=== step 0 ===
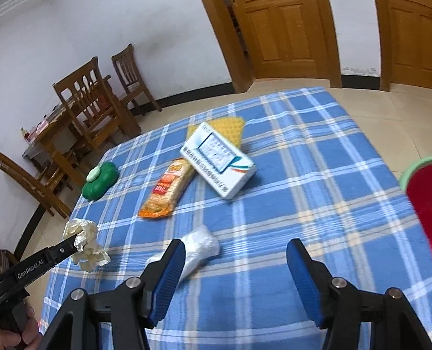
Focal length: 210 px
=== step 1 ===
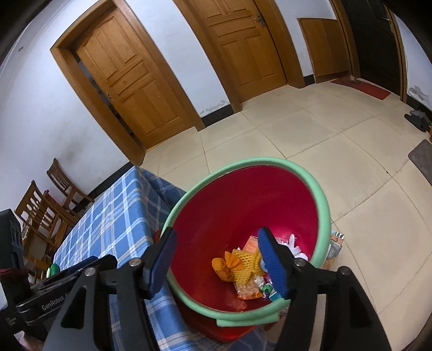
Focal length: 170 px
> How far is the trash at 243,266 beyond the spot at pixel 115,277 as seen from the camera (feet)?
0.9
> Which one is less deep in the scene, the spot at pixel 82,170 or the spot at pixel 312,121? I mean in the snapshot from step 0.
spot at pixel 312,121
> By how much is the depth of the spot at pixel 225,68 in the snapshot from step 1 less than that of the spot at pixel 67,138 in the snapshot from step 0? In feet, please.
2.3
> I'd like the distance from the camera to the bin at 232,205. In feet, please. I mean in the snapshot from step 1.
1.1
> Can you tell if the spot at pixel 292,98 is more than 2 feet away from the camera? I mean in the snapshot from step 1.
Yes
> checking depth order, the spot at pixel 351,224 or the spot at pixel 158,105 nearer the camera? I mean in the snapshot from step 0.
spot at pixel 351,224
